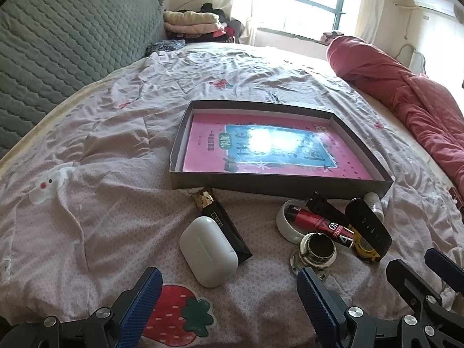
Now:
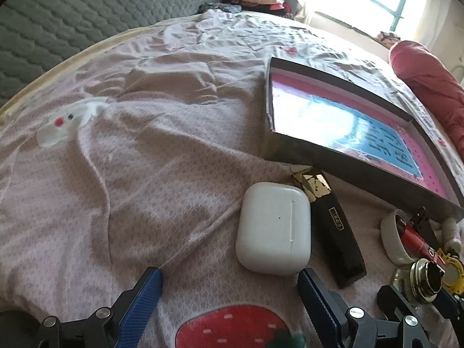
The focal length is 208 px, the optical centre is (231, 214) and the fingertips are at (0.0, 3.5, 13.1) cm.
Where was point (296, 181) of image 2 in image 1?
[194, 199]
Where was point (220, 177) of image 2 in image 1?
[145, 207]
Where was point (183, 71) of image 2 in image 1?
[123, 132]
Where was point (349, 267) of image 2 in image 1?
[239, 253]
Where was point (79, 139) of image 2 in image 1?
[59, 196]
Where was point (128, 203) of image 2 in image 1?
[94, 233]
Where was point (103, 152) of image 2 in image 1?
[76, 204]
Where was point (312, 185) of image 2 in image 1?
[199, 200]
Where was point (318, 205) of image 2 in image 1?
[206, 212]
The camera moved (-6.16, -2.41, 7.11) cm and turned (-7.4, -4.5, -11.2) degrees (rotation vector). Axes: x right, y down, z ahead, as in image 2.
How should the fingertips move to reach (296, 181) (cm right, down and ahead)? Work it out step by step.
Same point in image 1: (194, 199)
Lens distortion: small
Without the rotation = (194, 199) rotated by (7.4, 4.5, 11.2) degrees = (216, 167)
Shift in x = 216 - 296 = -80 px
Pixels from centre = 216 - 231 = -15 px
Depth = (focal length × move right - pixels from centre × move ahead) / shift = (208 × (-6.16) - (-15) × 7.11) / (-80) = (-1281.28 - (-106.65)) / (-80) = -1174.63 / (-80) = 14.7 cm
Right of the camera ≈ 4.8 cm
Down from the camera ≈ -2.4 cm
From the fingertips = (right, down, depth) - fingertips = (4.8, -2.4, 14.7) - (0.0, 3.5, 13.1) = (4.8, -5.9, 1.6) cm
Between the fingers? no
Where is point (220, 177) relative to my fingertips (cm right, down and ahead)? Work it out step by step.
Same point in image 1: (145, 207)
Lens distortion: too large to triangulate
Depth ≈ 13.6 cm
Right of the camera = (x - centre x) × depth / focal length = (220 - 231) × 13.6 / 208 = -0.7 cm
Down from the camera = (y - centre y) × depth / focal length = (177 - 214) × 13.6 / 208 = -2.4 cm
From the fingertips = (right, down, depth) - fingertips = (-0.7, -2.4, 13.6) - (0.0, 3.5, 13.1) = (-0.7, -5.9, 0.5) cm
Between the fingers? no
